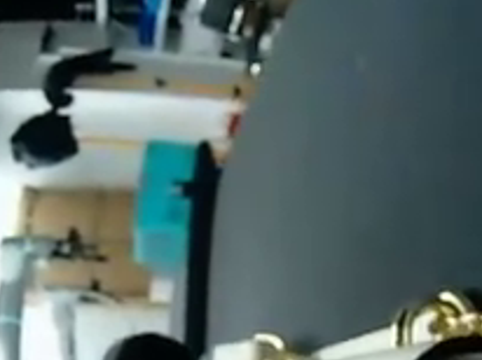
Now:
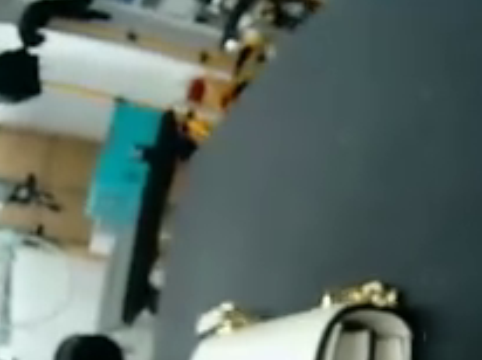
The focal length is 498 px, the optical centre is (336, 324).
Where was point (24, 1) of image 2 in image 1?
[45, 64]
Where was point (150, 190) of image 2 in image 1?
[196, 226]
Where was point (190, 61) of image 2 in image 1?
[224, 98]
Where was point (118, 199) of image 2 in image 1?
[164, 240]
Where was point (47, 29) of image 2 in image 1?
[74, 88]
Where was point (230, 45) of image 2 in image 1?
[255, 68]
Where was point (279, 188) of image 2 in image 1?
[298, 162]
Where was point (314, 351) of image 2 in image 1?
moved
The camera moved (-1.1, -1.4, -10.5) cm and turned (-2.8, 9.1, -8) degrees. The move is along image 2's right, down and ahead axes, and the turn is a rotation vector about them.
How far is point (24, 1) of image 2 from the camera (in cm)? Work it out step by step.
Match in image 1: (45, 64)
Lens distortion: too large to triangulate
Estimated depth ≈ 246.0 cm
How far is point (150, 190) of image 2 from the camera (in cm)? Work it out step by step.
Match in image 1: (196, 226)
Lens distortion: too large to triangulate
Estimated depth ≈ 138.6 cm
